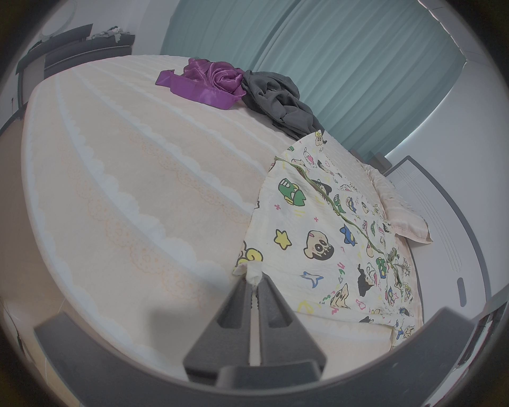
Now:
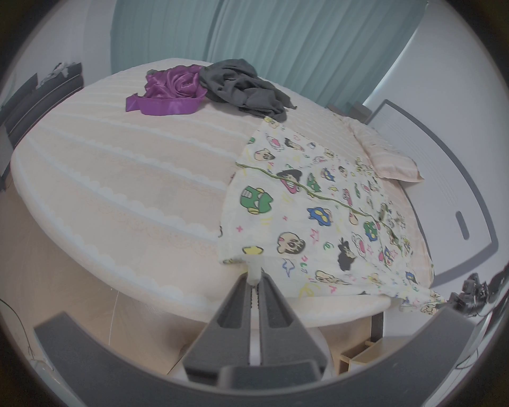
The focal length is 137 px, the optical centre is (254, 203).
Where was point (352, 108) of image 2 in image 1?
[373, 158]
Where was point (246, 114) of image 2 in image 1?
[279, 131]
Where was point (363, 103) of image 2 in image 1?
[385, 155]
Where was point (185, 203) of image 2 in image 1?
[177, 204]
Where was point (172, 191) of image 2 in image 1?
[165, 182]
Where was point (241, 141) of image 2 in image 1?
[269, 153]
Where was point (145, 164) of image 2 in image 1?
[147, 138]
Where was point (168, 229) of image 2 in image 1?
[136, 234]
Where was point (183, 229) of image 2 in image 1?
[158, 243]
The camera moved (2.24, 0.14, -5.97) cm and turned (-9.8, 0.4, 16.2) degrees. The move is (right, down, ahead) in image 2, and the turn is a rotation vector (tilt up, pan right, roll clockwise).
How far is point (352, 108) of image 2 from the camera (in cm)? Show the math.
Match in image 1: (373, 158)
Lens distortion: too large to triangulate
Depth ≈ 119.6 cm
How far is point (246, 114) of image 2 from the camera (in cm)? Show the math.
Match in image 1: (279, 131)
Lens distortion: too large to triangulate
Depth ≈ 35.9 cm
